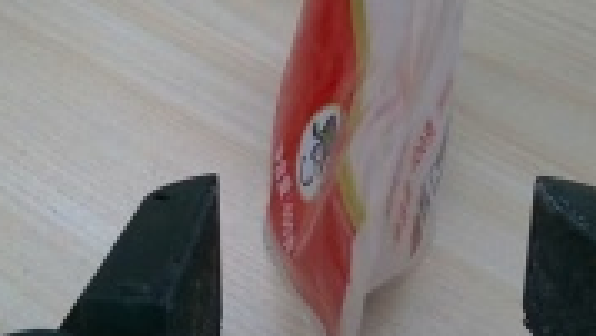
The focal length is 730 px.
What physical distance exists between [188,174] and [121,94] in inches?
1.50

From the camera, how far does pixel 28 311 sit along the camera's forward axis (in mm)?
173

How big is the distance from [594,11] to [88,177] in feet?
0.628

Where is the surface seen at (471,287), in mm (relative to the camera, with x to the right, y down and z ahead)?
(45, 31, 186)

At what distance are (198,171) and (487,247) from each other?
0.083m

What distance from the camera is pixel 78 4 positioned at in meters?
0.250

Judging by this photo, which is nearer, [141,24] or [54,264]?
[54,264]

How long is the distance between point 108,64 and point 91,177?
47 mm

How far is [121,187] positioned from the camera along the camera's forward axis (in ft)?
0.656

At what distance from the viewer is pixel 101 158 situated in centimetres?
20.6

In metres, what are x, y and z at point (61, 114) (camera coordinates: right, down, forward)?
(-0.070, -0.016, 0.216)

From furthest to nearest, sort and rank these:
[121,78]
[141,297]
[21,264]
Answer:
[121,78], [21,264], [141,297]

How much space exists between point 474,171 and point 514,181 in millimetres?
12

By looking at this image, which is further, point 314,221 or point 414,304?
point 414,304

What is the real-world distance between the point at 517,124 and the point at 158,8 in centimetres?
12.7

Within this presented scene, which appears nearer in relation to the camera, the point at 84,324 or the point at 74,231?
the point at 84,324

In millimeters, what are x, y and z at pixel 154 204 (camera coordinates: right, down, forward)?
(-18, 5, 91)

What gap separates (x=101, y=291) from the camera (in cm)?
7.1

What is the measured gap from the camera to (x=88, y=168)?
0.667 ft

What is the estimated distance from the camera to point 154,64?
23.3 cm

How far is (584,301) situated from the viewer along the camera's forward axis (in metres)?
0.084

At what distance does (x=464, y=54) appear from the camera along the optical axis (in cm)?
24.7

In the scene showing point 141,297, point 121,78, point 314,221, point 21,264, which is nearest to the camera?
point 141,297
